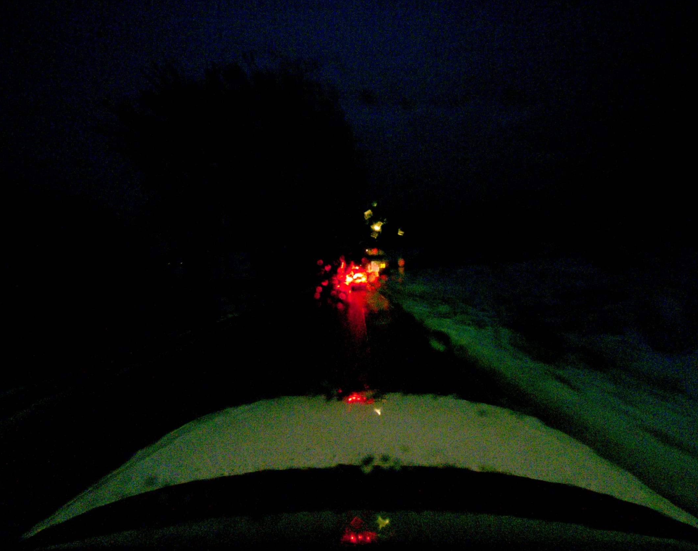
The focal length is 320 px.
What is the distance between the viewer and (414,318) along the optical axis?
9.54 metres

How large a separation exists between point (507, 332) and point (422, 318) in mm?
2948

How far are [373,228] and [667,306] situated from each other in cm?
4160

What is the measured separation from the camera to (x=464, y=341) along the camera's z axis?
6.19 metres

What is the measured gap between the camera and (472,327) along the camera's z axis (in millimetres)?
7602

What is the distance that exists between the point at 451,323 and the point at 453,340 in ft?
6.45

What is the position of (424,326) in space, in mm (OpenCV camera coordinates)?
(1968, 1308, 8216)

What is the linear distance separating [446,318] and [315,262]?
4251 centimetres

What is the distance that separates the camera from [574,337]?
7.10 metres

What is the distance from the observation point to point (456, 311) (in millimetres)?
11444

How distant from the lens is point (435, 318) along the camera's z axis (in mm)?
9106

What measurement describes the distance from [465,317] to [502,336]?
2.83m

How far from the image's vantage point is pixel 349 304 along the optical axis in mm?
14671

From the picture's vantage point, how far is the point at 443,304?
14429mm

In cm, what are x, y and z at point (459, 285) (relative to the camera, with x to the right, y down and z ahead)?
(1053, 92, 2991)

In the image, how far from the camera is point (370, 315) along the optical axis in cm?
1056

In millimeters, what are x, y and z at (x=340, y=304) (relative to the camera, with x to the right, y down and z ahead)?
(-341, 1307, 14670)
